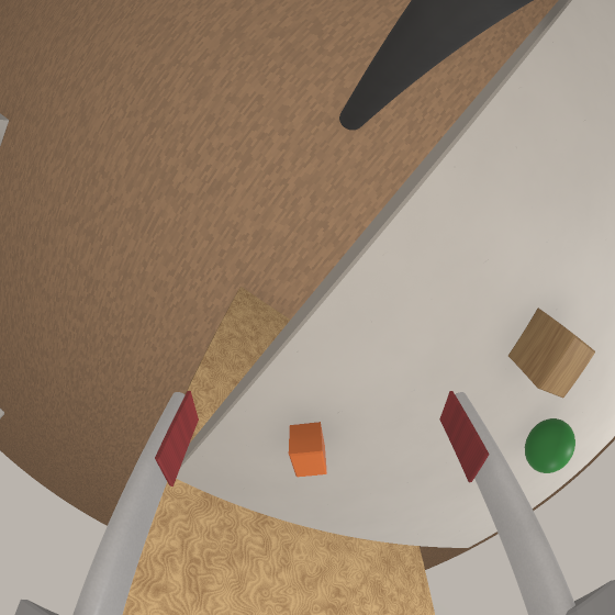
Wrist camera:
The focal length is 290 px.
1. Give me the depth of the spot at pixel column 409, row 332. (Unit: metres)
0.203 m
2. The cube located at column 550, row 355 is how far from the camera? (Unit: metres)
0.169 m
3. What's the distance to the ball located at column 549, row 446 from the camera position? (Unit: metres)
0.216 m
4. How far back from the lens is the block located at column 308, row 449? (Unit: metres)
0.211 m
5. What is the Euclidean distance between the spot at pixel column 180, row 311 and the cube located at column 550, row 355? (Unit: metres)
1.266 m
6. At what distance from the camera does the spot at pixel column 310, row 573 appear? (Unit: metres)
0.382 m
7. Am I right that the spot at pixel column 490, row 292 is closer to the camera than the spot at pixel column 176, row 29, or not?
yes
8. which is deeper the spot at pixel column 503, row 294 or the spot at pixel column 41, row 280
the spot at pixel column 41, row 280
